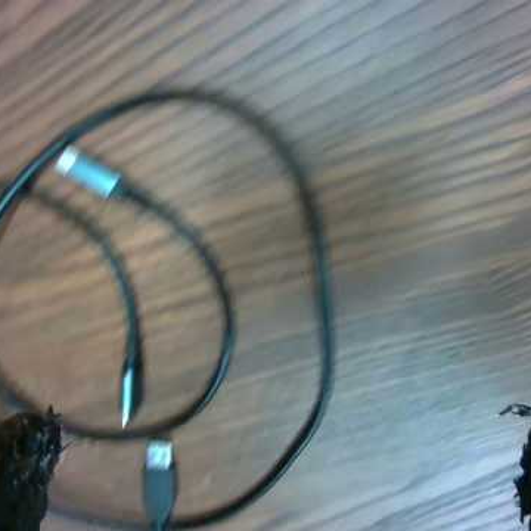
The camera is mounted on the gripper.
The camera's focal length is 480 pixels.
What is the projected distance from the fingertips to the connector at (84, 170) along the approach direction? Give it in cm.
Looks like 13.6 cm.
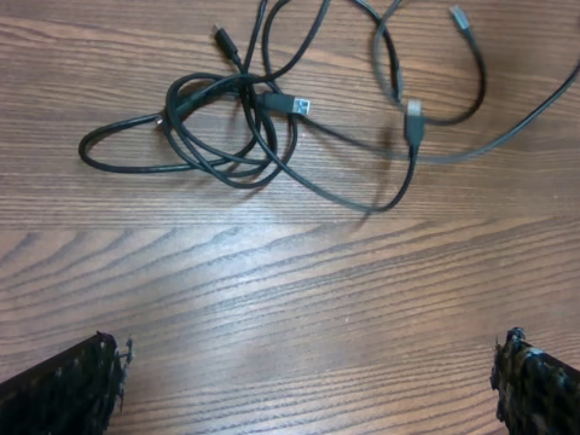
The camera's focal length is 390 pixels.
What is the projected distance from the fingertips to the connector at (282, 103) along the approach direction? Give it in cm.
Looks like 26.2 cm.
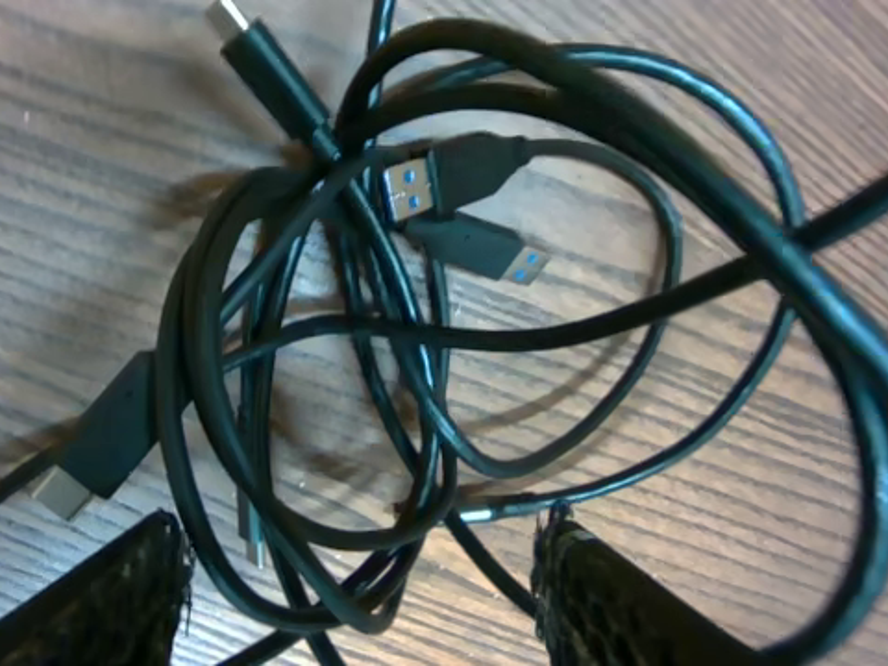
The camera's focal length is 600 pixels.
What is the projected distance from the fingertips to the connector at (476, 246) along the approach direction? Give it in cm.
Looks like 9.2 cm.
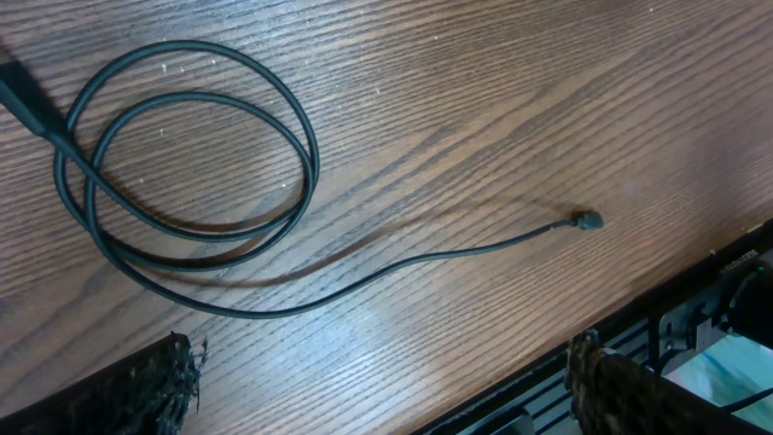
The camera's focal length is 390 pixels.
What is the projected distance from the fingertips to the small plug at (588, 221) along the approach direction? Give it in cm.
Looks like 17.9 cm.
